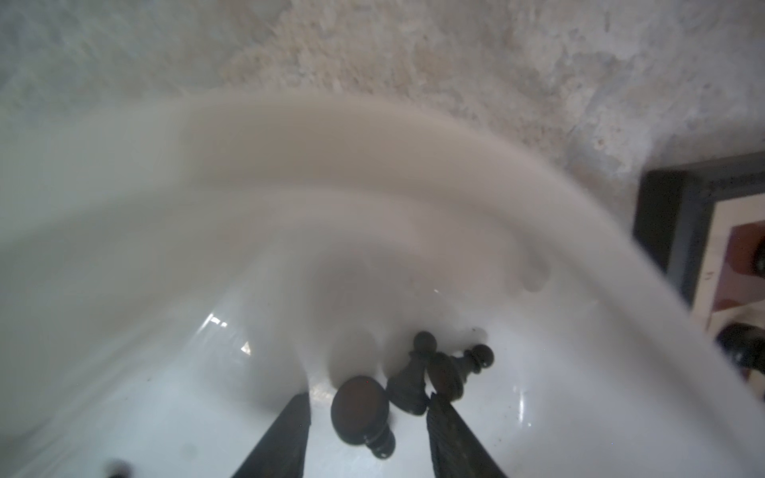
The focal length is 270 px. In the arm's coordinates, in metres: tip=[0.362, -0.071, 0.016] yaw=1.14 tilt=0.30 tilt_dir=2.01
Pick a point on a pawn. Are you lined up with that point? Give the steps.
Pawn: at (359, 413)
Going straight down, the gripper lands at: (366, 409)
Error right in the picture ≈ -0.002 m
Error up in the picture ≈ -0.001 m
Picture right, in the arm's axes = (cos(yaw), sin(yaw)) = (cos(1.14), sin(1.14)) = (0.418, 0.909)
Picture up, in the arm's axes = (-sin(yaw), cos(yaw)) = (-0.909, 0.418)
Move = error right × picture right + error up × picture up = -0.002 × (0.418, 0.909) + (-0.001) × (-0.909, 0.418) = (0.000, -0.002) m
Target = tip + move = (0.362, -0.071) + (0.000, -0.002) = (0.362, -0.073) m
Distance to move = √(0.000² + (-0.002)²) = 0.002 m
Lined up (within 0.02 m)? 0.002 < 0.02, so yes
